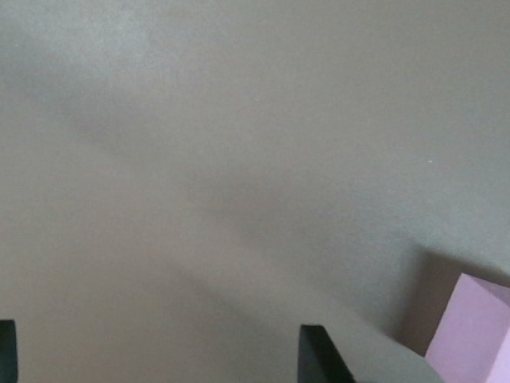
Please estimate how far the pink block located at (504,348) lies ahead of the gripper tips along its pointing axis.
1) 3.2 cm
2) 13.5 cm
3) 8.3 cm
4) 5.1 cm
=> 3
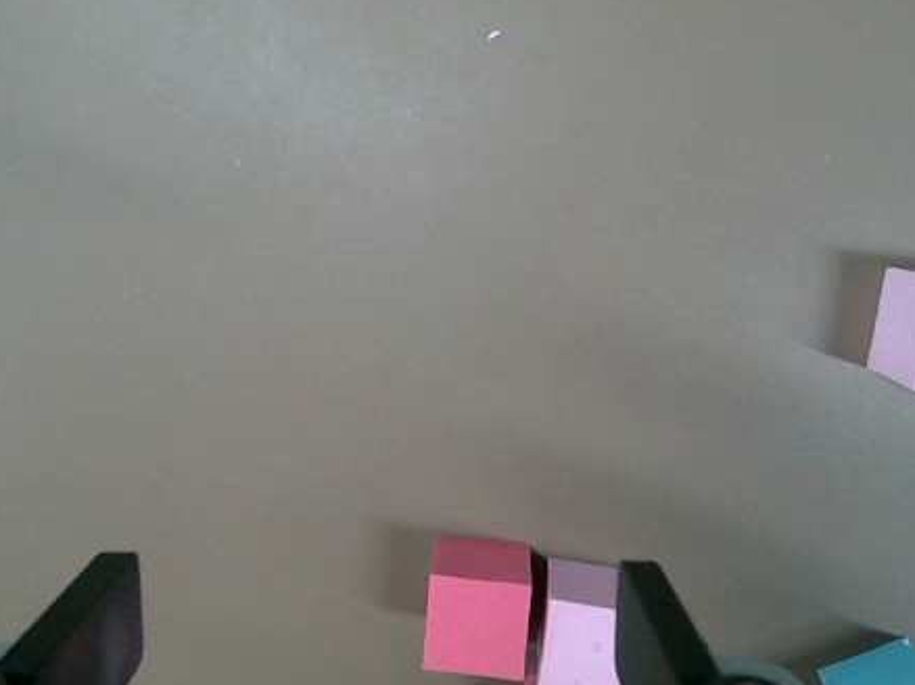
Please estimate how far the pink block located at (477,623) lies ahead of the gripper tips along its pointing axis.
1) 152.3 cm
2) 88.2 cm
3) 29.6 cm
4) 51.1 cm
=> 3
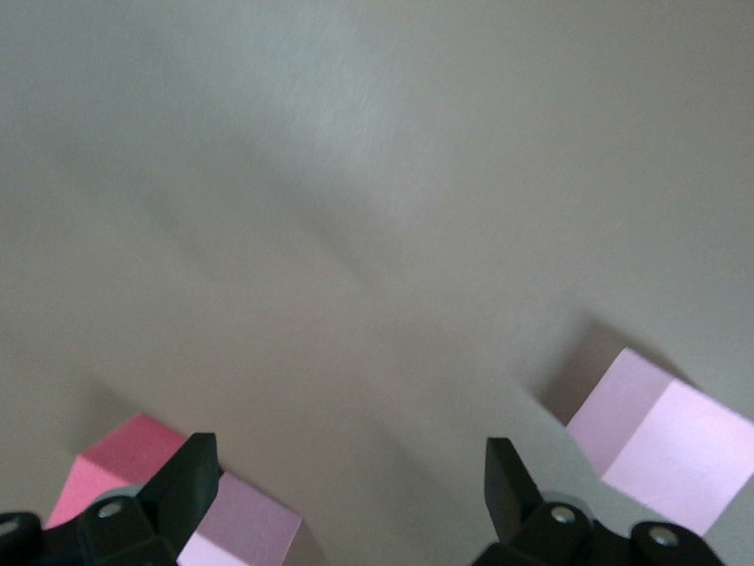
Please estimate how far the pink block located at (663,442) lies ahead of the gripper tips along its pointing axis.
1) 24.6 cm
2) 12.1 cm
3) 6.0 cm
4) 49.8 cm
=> 3
